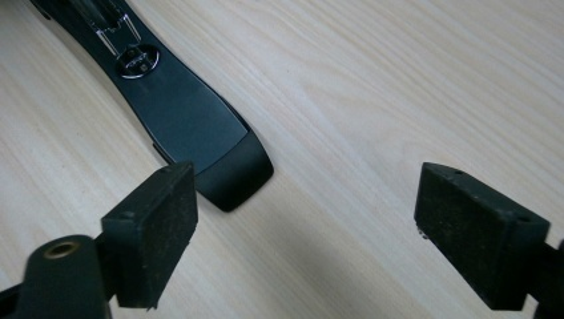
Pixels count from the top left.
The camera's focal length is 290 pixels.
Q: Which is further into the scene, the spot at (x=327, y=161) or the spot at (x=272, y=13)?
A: the spot at (x=272, y=13)
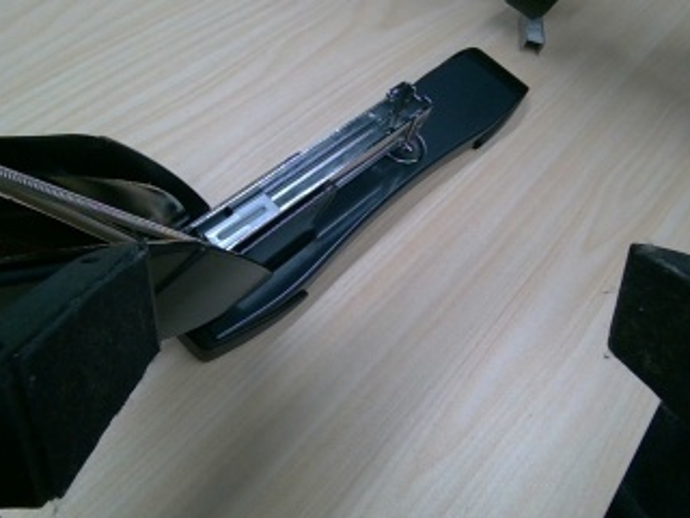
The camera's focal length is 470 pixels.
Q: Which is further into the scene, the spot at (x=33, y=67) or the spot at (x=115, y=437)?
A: the spot at (x=33, y=67)
